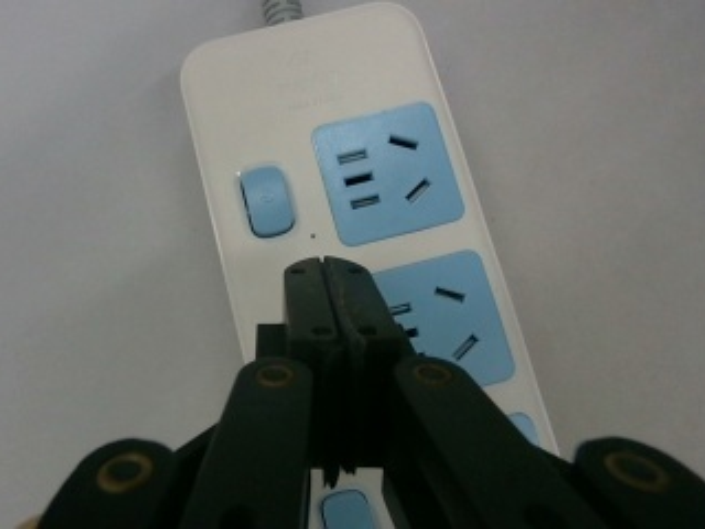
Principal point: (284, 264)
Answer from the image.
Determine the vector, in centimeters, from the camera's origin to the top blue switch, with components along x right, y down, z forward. (-0.5, -1.7, 12.8)
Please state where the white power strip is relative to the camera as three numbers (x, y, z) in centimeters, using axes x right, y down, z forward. (-0.7, -4.0, 13.3)
